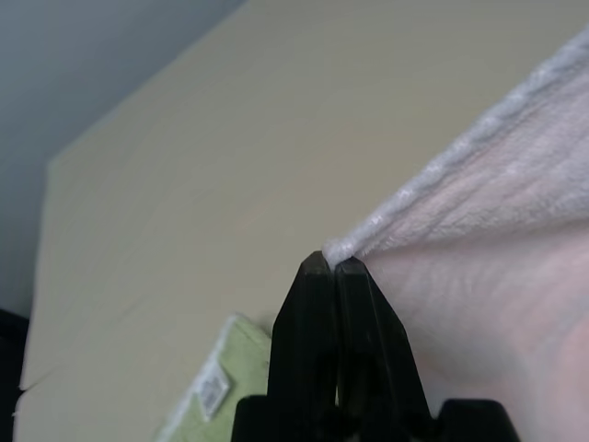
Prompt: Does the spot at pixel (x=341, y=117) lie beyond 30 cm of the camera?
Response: yep

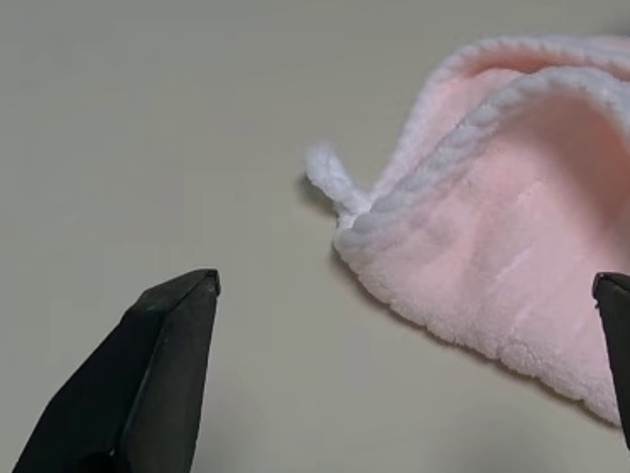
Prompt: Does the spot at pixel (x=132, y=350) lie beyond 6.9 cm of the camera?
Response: yep

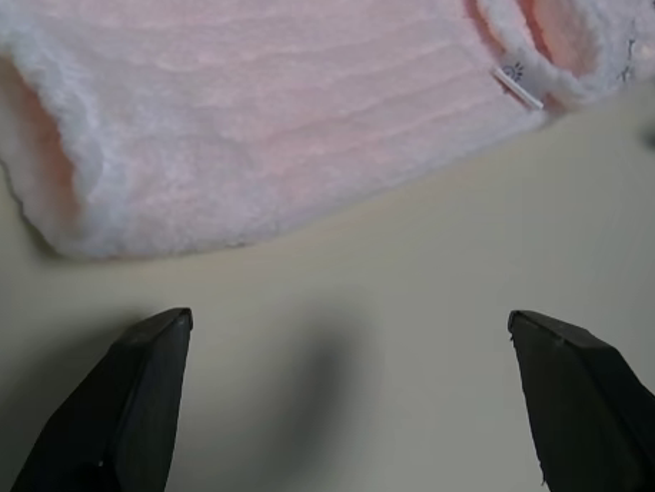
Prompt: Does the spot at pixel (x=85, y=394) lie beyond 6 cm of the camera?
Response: yep

